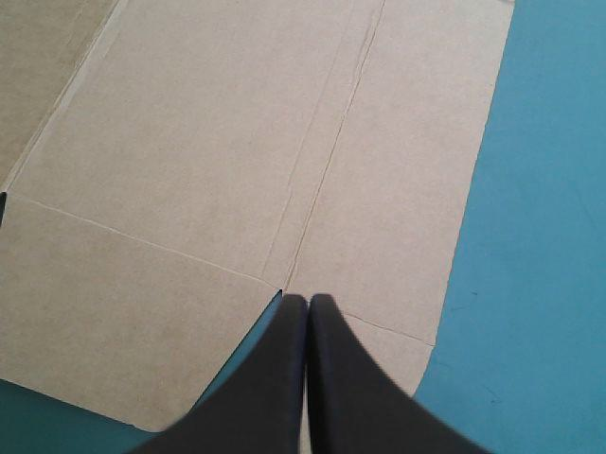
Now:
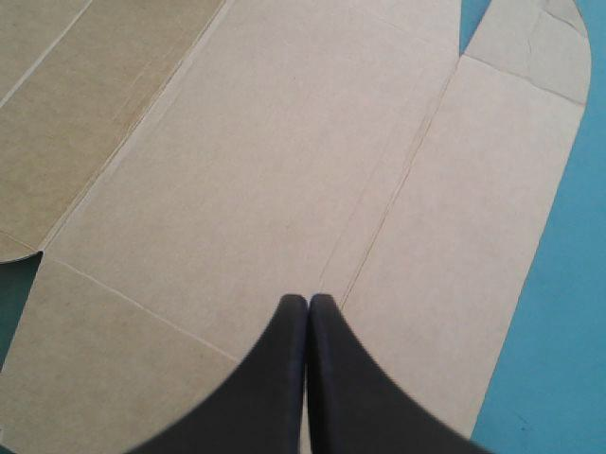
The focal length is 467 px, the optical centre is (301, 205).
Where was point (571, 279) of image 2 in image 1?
[540, 253]
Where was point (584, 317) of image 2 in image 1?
[552, 290]
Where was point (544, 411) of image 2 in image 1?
[512, 382]
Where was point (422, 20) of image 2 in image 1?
out of view
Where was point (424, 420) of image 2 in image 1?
on the gripper
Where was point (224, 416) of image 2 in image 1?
on the gripper
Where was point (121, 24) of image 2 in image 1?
out of view
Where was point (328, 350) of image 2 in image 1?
on the gripper
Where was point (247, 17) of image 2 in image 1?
out of view
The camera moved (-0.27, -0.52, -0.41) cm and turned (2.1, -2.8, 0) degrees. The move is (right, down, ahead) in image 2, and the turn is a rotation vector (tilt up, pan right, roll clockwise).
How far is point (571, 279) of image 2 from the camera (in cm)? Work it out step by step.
In image 1: (540, 253)
Lens distortion: small
Corrected for the turn = (540, 253) rotated by (-2.1, 2.8, 0) degrees = (571, 272)
Disparity in y = 272 - 279 = -7 px, too small to triangulate
Depth ≈ 31.1 cm
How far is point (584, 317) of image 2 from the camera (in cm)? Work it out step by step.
In image 1: (552, 290)
Lens distortion: small
Corrected for the turn = (552, 290) rotated by (-2.1, 2.8, 0) degrees = (584, 310)
Disparity in y = 310 - 317 = -7 px, too small to triangulate
Depth ≈ 30.3 cm
